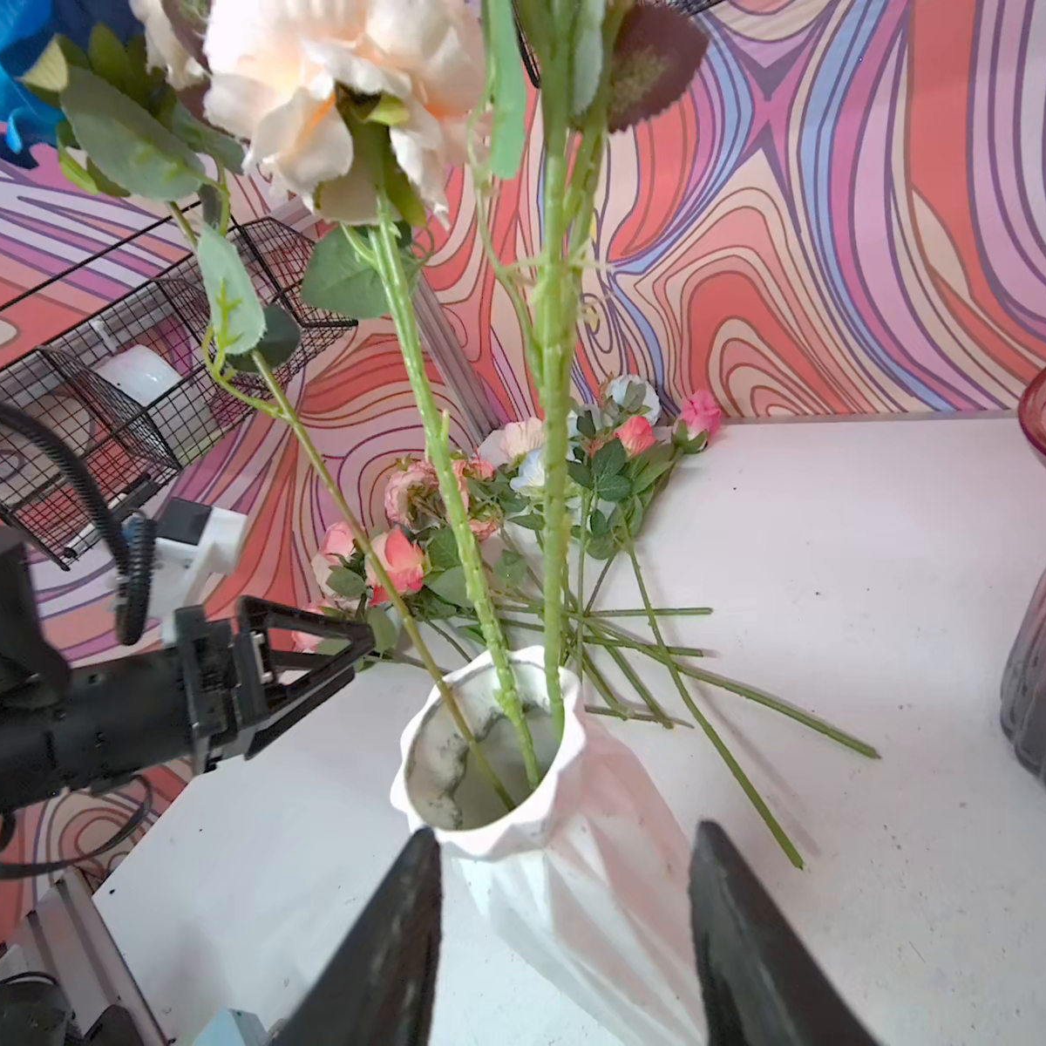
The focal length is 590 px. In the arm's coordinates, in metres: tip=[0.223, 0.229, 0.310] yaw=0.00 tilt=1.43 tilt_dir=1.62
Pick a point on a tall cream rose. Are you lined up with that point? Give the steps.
Tall cream rose: pixel (406, 49)
Where the gripper would land if lowered straight down: below the image
Error right in the image ≈ 0.009 m
Error up in the image ≈ 0.132 m
Image right, in the arm's axes = (cos(yaw), sin(yaw)) = (cos(0.00), sin(0.00)) = (1.000, 0.000)
Image up, in the arm's axes = (-sin(yaw), cos(yaw)) = (0.000, 1.000)
Move = error right · image right + error up · image up = 0.009 · (1.000, 0.000) + 0.132 · (0.000, 1.000) = (0.009, 0.132) m
Target = tip + move = (0.223, 0.229) + (0.009, 0.132) = (0.232, 0.361) m
Distance to move = √(0.009² + 0.132²) = 0.132 m
Lined up (within 0.02 m)? 0.132 ≥ 0.02, so no
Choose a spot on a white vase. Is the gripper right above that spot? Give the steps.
White vase: pixel (574, 869)
Where the gripper would land if lowered straight down: below the image
Error right in the image ≈ -0.031 m
Error up in the image ≈ 0.045 m
Image right, in the arm's axes = (cos(yaw), sin(yaw)) = (cos(0.00), sin(0.00)) = (1.000, 0.000)
Image up, in the arm's axes = (-sin(yaw), cos(yaw)) = (0.000, 1.000)
Move = error right · image right + error up · image up = -0.031 · (1.000, 0.000) + 0.045 · (0.000, 1.000) = (-0.031, 0.045) m
Target = tip + move = (0.223, 0.229) + (-0.031, 0.045) = (0.192, 0.274) m
Distance to move = √((-0.031)² + 0.045²) = 0.055 m
Lined up (within 0.02 m)? 0.055 ≥ 0.02, so no
